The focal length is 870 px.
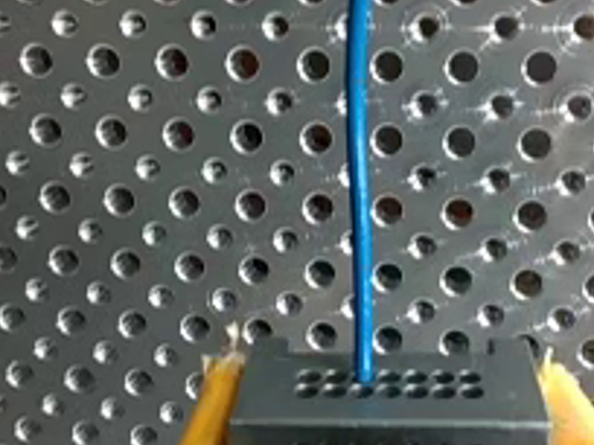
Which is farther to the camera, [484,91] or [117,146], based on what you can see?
[117,146]

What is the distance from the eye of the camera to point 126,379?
0.284 metres

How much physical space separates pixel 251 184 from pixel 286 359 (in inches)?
5.28

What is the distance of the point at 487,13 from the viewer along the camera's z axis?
0.225 m

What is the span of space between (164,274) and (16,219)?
48mm

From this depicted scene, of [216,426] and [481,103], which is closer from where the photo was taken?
[216,426]

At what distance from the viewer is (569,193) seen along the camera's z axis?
9.18 inches

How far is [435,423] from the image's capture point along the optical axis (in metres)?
0.108

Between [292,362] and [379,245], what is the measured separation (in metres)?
0.130

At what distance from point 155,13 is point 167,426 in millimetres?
129

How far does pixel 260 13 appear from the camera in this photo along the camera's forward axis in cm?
23.9

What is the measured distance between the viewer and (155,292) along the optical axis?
0.273 m

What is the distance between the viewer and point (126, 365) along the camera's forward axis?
28.2cm

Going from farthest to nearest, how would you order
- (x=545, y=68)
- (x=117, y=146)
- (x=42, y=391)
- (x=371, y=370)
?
(x=42, y=391)
(x=117, y=146)
(x=545, y=68)
(x=371, y=370)

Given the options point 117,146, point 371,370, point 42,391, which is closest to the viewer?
point 371,370

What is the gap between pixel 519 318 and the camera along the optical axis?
246 mm

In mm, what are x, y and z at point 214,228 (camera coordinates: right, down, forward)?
(-24, 2, 261)

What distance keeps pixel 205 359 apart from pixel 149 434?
0.039 metres

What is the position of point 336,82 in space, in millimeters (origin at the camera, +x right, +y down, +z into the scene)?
(11, -38, 239)

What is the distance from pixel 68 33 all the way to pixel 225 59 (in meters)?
0.046

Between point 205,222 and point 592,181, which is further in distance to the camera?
point 205,222

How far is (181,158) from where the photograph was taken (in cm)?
25.7

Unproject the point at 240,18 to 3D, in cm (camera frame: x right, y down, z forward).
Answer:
(-1.5, -5.5, 24.1)
